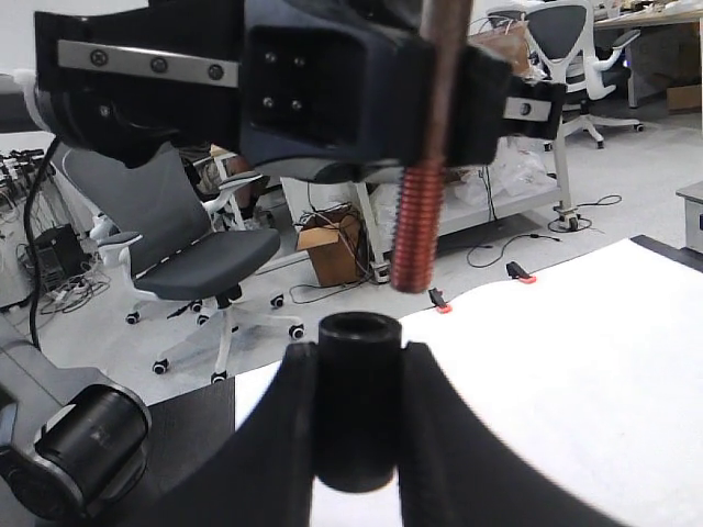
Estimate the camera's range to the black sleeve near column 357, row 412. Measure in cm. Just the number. 10.7
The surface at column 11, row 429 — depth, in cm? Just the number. 39.1
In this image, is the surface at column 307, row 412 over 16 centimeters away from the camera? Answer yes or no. No.
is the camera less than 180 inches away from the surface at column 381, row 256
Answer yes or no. Yes.
